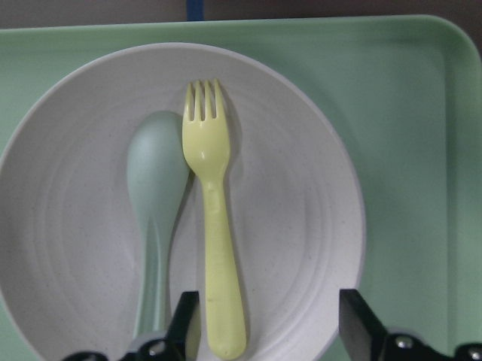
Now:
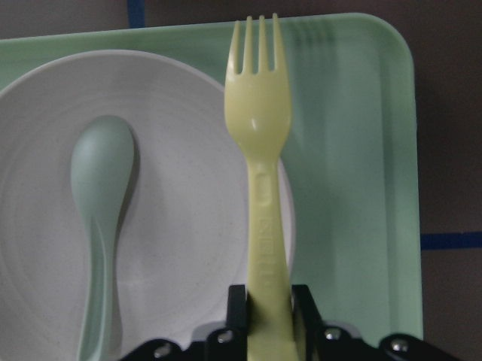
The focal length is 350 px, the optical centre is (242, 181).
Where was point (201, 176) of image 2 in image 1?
[261, 178]
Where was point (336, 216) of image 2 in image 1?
[396, 222]
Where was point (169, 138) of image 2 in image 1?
[229, 137]
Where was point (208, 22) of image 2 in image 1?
[271, 18]
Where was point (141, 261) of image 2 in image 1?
[195, 264]
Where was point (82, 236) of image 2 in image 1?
[134, 237]
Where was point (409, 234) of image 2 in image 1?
[469, 241]
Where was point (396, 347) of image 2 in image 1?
on the gripper
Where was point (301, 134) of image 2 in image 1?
[364, 138]
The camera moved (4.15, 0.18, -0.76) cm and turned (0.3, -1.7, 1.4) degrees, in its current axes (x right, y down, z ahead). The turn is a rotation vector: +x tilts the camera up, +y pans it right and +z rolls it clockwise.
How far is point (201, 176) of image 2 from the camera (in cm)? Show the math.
In image 1: (261, 178)
Lens distortion: small
Without the rotation = (261, 178) rotated by (-0.3, 1.7, -1.4) degrees = (271, 179)
Disparity in x = 271 - 201 = 70 px
Pixels from centre = 271 - 242 = 29 px
Depth = (focal length × move right - pixels from centre × move ahead) / disparity = (350 × 4.15 - 29 × (-0.76)) / 70 = (1452.5 - (-22.04)) / 70 = 1474.54 / 70 = 21.1 cm
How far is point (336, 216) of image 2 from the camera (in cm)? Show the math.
In image 1: (396, 222)
Lens distortion: small
Without the rotation = (396, 222) rotated by (-0.3, 1.7, -1.4) degrees = (410, 220)
Disparity in x = 410 - 336 = 74 px
Pixels from centre = 410 - 242 = 168 px
Depth = (focal length × move right - pixels from centre × move ahead) / disparity = (350 × 4.15 - 168 × (-0.76)) / 74 = (1452.5 - (-127.68)) / 74 = 1580.18 / 74 = 21.4 cm
